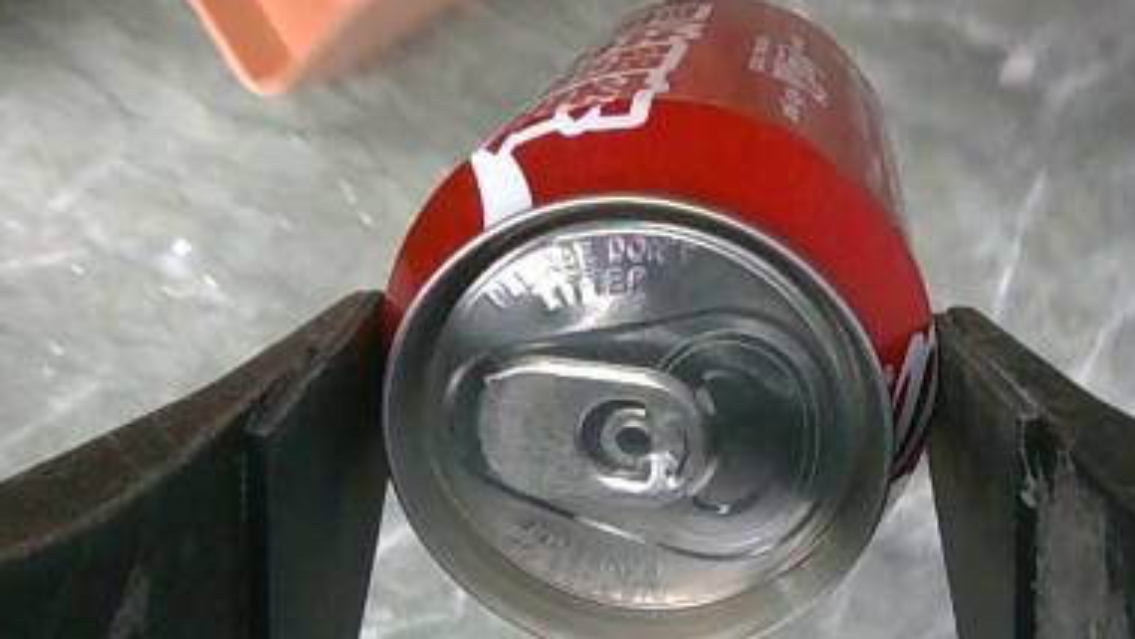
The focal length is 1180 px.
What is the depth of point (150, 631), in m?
0.07
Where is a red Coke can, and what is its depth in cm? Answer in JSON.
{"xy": [664, 359], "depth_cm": 12.1}
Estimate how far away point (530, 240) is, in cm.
12.0
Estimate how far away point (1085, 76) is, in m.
0.34
